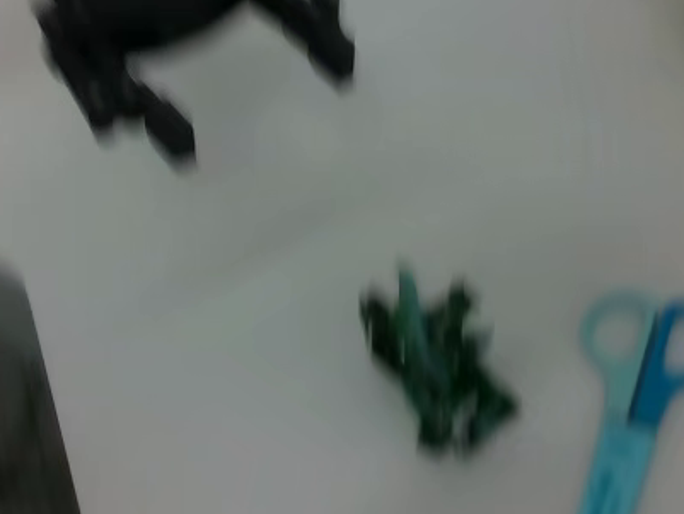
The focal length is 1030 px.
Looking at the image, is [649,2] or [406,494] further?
[649,2]

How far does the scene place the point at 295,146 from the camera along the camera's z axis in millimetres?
490

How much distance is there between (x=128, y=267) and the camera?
18.61 inches

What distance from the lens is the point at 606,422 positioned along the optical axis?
0.361m

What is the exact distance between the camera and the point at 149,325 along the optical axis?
449mm

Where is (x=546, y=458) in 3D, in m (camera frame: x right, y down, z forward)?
(0.071, 0.070, 0.362)

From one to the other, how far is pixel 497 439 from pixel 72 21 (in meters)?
0.211

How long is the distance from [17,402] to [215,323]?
3.755ft

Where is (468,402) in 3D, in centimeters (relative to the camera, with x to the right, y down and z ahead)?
(4.6, 5.3, 37.8)

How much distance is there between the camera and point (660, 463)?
1.149 feet

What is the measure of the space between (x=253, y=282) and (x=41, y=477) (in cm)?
106.7

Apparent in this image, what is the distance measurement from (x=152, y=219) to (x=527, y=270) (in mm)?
182

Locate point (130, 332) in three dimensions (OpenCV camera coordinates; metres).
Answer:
(-0.091, 0.032, 0.449)

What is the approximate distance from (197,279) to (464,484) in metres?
0.157

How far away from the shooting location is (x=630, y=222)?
41.1 centimetres

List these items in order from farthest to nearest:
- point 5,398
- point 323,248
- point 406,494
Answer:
point 5,398, point 323,248, point 406,494

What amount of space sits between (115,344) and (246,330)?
0.198 feet

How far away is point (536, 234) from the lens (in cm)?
42.0

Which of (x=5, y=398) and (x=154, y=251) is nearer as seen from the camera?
(x=154, y=251)

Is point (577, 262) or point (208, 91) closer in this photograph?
point (577, 262)

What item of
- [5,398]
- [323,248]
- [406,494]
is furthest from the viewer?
[5,398]

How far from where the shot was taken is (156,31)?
0.368m

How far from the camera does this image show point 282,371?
1.359 feet
